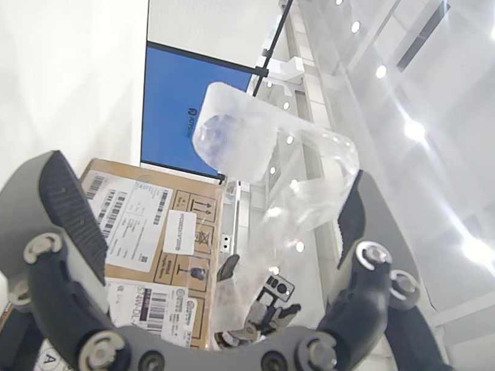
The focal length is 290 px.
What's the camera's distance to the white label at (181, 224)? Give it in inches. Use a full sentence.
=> The white label at (181, 224) is at a depth of 11.7 inches.
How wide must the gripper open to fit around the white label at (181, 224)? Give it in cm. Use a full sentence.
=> A gripper closing on the white label at (181, 224) needs an opening of about 3.0 centimeters.
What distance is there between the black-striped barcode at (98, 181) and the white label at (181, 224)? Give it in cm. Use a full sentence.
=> A straight line from the black-striped barcode at (98, 181) to the white label at (181, 224) would be 9.8 centimeters long.
